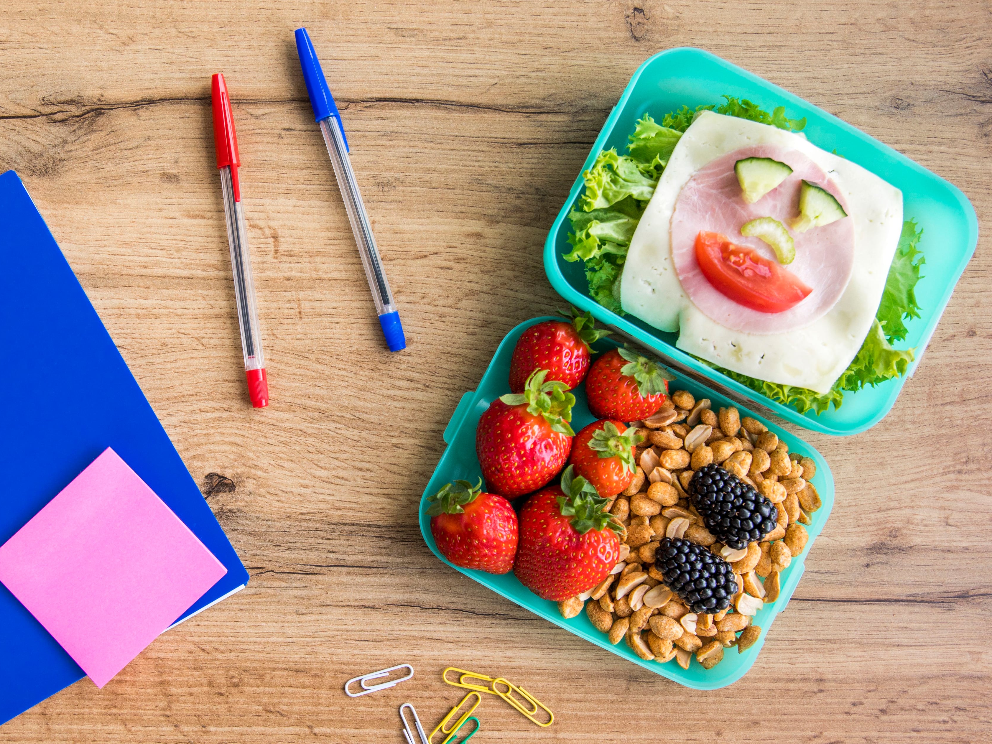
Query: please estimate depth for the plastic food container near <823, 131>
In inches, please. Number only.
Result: 16.2
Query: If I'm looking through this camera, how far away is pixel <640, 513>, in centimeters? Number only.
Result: 39.9
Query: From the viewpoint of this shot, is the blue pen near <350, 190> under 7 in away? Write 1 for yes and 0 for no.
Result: 0
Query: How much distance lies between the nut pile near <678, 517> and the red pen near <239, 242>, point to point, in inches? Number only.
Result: 8.9
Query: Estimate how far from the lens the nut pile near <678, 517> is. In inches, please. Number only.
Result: 15.8
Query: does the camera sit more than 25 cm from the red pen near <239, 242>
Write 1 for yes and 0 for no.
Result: 1
